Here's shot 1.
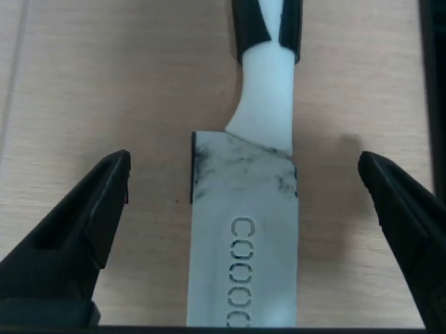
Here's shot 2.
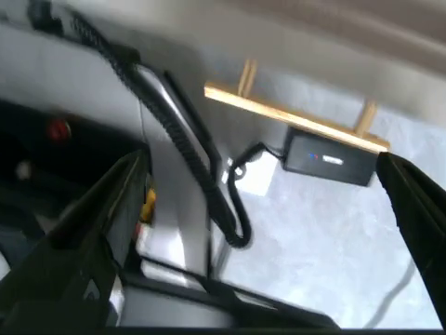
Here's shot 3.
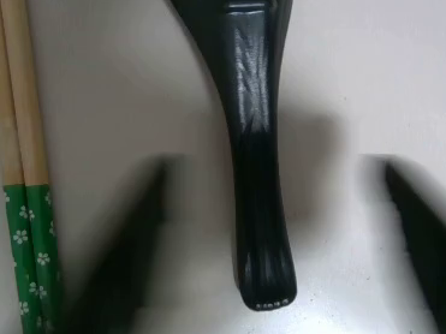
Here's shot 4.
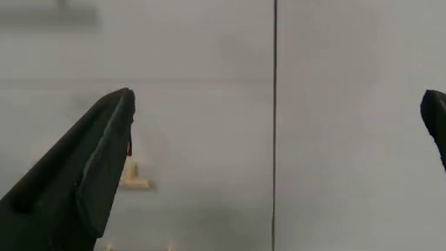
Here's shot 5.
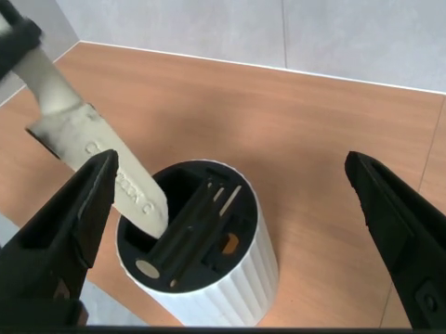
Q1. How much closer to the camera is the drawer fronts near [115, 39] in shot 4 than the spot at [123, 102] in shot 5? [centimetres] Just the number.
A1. 51.9

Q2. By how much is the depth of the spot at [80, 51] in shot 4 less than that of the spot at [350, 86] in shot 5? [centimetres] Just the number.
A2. 31.8

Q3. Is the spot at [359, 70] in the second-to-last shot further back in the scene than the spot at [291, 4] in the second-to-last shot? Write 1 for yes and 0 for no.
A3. 1

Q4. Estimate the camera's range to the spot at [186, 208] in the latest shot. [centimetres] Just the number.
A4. 31.4

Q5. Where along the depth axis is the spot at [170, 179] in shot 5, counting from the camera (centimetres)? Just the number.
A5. 34.7

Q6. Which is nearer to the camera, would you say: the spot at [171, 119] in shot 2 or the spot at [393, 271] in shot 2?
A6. spot at [171, 119] in shot 2

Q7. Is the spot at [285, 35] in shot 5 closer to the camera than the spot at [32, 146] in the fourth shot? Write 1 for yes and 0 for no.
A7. 0

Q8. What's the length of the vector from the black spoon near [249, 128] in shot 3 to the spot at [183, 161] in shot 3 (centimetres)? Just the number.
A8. 3.0

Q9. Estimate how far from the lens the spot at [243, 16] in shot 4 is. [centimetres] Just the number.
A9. 31.5

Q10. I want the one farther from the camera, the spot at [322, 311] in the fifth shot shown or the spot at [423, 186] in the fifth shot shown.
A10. spot at [423, 186] in the fifth shot shown

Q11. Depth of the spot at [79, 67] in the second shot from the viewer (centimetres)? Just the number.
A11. 41.3

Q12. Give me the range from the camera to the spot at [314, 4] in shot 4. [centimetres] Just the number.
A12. 30.1

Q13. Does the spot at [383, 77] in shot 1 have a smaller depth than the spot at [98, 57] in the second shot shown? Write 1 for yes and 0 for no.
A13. 1

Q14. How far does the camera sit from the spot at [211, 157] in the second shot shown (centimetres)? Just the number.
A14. 47.5

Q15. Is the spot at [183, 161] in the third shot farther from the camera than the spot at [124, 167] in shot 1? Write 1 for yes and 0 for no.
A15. 1

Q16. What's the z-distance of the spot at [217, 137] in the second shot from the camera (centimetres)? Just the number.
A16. 69.7

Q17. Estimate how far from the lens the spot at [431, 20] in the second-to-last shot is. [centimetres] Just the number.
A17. 30.4

